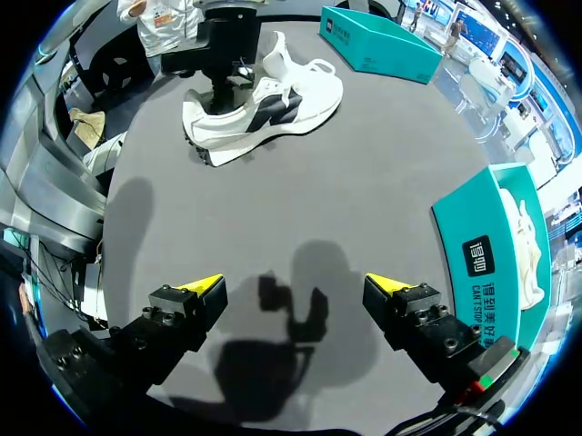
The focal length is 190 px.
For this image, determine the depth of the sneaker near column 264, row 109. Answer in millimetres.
244 millimetres

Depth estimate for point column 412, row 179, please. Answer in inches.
11.5 inches

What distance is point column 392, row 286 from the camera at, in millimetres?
87 millimetres

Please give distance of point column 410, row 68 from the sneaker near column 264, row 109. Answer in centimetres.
50.6 centimetres

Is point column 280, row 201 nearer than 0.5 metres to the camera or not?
yes

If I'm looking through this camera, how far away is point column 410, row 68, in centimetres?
38.5 centimetres

